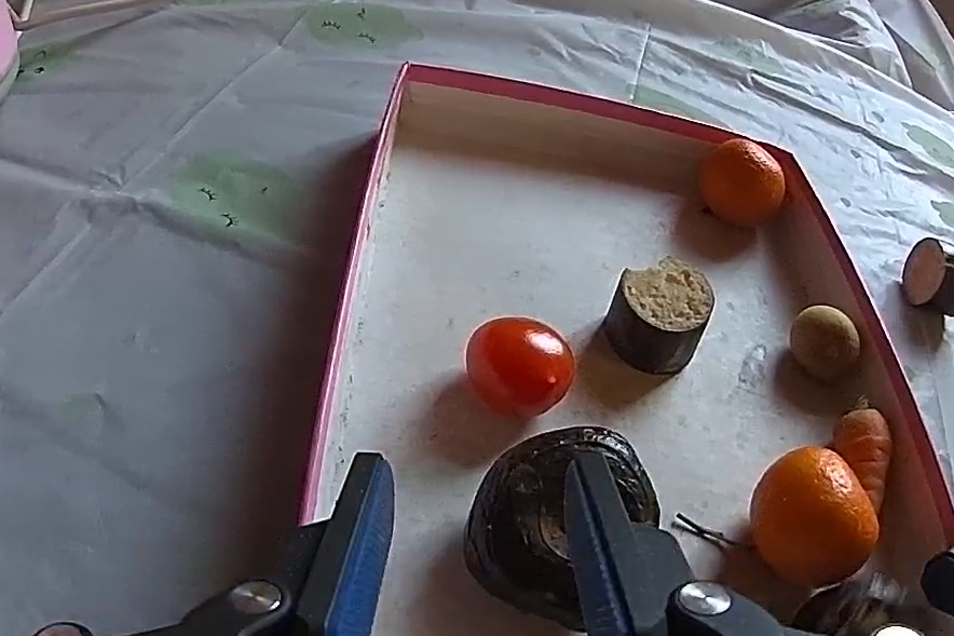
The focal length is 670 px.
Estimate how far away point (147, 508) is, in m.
0.155
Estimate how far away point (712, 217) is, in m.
0.281
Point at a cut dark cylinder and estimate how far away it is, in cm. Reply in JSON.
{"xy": [656, 318], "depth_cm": 20.1}
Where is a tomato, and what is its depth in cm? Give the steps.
Location: (519, 362)
Edges: (468, 341), (567, 390)
Apparent size = √((567 - 468)² + (390 - 341)²) = 110 px
Physical size ≈ 3.1 cm
Distance = focal length · physical size / apparent size = 670 · 3.1 / 110 = 18.9 cm
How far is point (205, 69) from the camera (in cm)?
29.6
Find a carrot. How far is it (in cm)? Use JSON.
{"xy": [860, 440], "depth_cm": 19.1}
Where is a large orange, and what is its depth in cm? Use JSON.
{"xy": [813, 518], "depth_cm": 15.3}
